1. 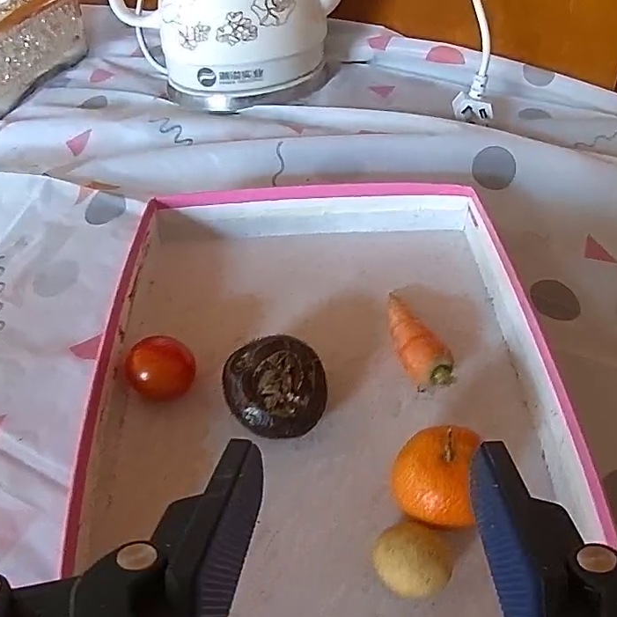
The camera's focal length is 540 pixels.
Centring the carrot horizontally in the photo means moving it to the left.
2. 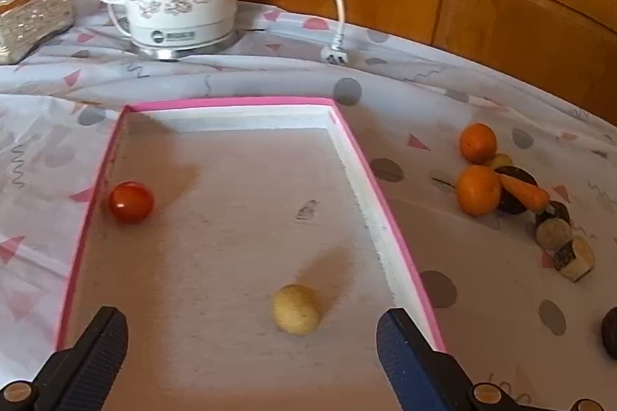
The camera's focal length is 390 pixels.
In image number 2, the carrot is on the right.
